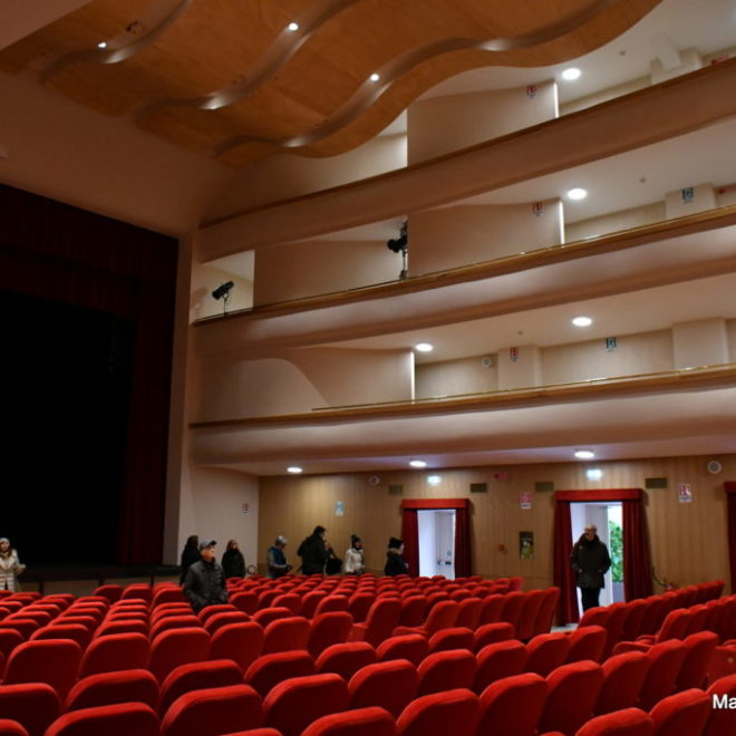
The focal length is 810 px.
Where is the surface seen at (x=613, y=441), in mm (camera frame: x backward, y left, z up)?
(-12609, -3807, -1131)

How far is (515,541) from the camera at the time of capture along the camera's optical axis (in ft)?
50.4

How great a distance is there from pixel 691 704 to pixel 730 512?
10.8 m

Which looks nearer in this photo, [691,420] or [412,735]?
[412,735]

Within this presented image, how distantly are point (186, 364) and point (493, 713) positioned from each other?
50.4 feet

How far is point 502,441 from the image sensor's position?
13.8 meters

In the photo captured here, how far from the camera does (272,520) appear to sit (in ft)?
62.5

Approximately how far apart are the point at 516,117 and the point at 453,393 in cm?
581

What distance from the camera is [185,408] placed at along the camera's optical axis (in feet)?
58.3

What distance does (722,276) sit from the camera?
38.8 ft

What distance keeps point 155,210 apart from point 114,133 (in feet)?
6.46

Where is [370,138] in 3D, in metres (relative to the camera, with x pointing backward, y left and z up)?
(-16.94, -0.06, 4.77)

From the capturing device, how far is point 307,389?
57.3 ft

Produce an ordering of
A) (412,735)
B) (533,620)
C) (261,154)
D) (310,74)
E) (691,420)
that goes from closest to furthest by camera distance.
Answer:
(412,735)
(533,620)
(691,420)
(310,74)
(261,154)

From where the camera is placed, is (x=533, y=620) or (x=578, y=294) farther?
(x=578, y=294)

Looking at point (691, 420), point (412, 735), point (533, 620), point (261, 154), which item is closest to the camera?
point (412, 735)

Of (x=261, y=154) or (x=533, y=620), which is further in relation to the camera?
(x=261, y=154)

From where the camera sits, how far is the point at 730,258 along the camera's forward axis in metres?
11.6

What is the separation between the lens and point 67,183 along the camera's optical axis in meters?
16.1

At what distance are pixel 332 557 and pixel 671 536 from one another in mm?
6954

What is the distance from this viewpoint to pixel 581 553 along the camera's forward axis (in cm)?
1256

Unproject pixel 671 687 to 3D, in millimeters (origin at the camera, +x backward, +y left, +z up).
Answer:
(-4703, -1755, -1845)

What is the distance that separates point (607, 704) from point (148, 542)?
1453 centimetres
